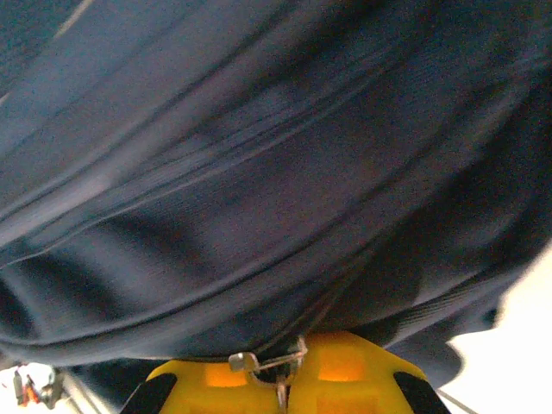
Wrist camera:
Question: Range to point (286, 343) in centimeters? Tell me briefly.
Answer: That's 7.3cm.

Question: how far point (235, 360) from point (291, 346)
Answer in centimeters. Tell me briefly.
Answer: That's roughly 1.2cm.

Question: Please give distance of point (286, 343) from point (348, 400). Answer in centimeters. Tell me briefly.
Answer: Looks like 1.9cm.

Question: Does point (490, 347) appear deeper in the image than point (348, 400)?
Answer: yes

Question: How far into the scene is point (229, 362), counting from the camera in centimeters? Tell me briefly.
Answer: That's 7.1cm.

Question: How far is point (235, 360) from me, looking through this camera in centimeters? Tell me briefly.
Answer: 7.1cm.

